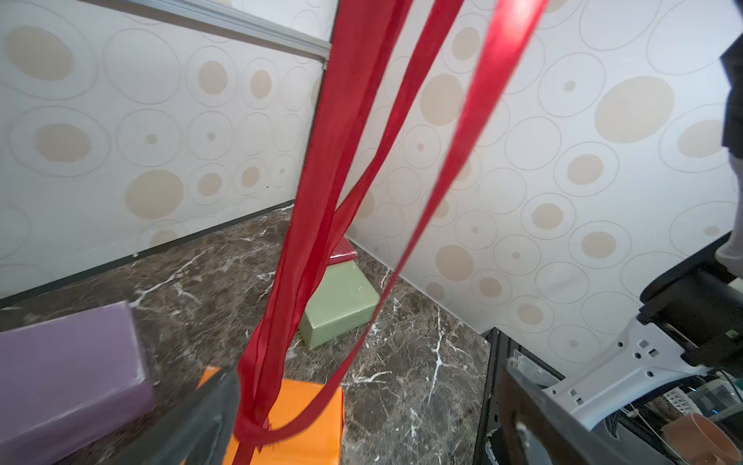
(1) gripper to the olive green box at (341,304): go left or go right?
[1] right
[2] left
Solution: [2]
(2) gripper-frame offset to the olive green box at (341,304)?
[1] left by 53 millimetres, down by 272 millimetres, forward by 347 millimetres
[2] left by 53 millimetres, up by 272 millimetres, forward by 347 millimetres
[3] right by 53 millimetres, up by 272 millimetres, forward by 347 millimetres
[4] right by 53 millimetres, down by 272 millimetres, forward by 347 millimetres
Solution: [1]
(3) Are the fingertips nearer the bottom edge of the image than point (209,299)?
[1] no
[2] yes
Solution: [2]
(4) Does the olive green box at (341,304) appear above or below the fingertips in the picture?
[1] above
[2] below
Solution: [1]
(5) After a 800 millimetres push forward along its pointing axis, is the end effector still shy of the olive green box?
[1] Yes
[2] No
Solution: [2]
